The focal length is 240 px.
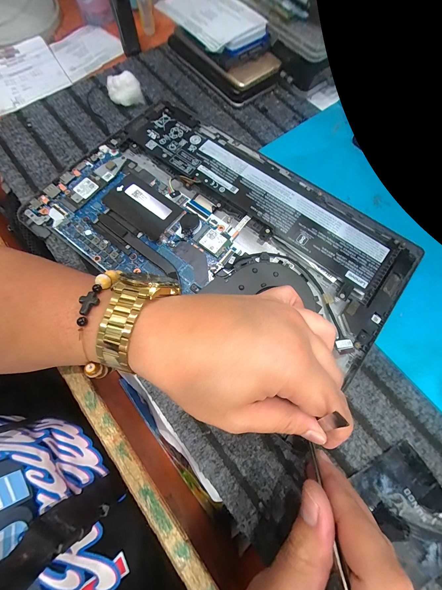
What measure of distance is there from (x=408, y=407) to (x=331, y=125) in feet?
1.067

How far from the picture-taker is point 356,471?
0.193 m

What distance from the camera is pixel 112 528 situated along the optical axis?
21.7 cm

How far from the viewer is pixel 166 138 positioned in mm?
282

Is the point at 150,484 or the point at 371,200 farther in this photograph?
the point at 371,200

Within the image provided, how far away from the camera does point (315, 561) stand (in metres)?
0.122

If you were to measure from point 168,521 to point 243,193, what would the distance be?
300 mm

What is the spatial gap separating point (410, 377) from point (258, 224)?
0.200m

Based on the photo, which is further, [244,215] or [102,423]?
[244,215]

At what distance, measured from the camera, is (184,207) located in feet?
0.845

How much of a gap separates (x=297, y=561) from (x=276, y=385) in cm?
9.1

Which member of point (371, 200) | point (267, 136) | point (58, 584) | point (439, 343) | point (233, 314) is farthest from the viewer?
point (267, 136)

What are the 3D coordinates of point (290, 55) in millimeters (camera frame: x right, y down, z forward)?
(86, -295, 298)

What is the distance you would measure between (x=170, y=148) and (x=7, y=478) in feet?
1.084

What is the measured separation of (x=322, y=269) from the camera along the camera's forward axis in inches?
9.51

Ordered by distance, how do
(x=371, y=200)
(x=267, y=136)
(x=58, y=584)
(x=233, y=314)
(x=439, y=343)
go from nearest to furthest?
(x=233, y=314)
(x=58, y=584)
(x=439, y=343)
(x=371, y=200)
(x=267, y=136)

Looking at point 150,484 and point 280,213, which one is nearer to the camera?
point 150,484

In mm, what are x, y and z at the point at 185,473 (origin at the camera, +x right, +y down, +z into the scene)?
(-38, 190, 257)

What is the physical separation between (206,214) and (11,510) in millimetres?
279

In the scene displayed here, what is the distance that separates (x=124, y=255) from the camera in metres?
0.242

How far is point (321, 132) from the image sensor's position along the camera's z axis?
0.992 feet

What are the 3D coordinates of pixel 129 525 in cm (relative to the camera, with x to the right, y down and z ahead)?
(-8.5, 21.5, 22.5)

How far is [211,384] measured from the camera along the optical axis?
12.7 centimetres
